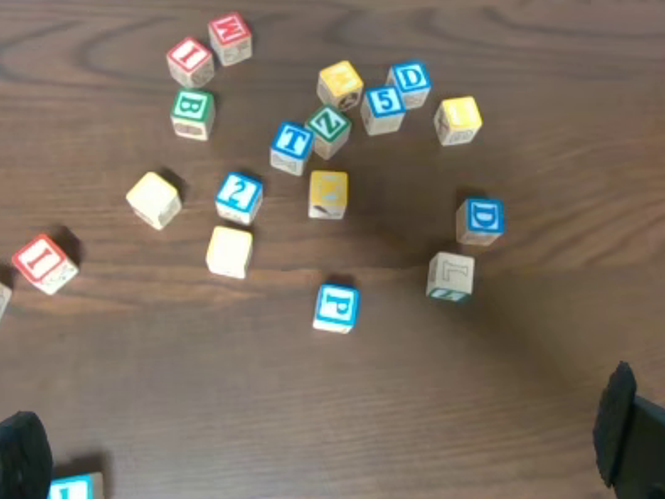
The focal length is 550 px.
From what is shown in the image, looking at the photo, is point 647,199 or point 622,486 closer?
point 622,486

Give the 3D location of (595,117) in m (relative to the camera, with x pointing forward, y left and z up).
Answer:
(0.545, -0.258, 0.130)

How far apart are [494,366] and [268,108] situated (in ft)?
0.99

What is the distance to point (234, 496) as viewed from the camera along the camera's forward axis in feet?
1.30

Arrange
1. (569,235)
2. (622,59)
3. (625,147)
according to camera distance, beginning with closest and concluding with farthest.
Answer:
(569,235), (625,147), (622,59)

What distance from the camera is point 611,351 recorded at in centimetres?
46.7

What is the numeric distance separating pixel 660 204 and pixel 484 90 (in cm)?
19.8

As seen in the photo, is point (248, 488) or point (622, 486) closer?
point (622, 486)

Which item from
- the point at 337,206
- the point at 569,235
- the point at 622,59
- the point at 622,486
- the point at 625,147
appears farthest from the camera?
the point at 622,59

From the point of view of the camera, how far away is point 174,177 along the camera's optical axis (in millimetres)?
474

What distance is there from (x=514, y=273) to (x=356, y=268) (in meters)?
0.14

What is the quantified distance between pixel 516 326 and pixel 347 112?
0.801 ft

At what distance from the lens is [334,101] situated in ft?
1.61

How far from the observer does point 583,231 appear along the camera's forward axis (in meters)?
0.50

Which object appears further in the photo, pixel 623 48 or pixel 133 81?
pixel 623 48

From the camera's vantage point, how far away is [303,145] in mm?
462

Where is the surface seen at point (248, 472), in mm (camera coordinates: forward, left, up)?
(403, 63, -167)

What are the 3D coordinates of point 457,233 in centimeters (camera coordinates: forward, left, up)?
(48.6, -11.0, 1.4)

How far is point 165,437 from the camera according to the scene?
1.328 ft

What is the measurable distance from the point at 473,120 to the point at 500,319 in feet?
0.58

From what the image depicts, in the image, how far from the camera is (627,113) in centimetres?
55.1

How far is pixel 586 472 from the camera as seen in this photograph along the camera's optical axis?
43.2 cm

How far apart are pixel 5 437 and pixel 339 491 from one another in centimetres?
36.4
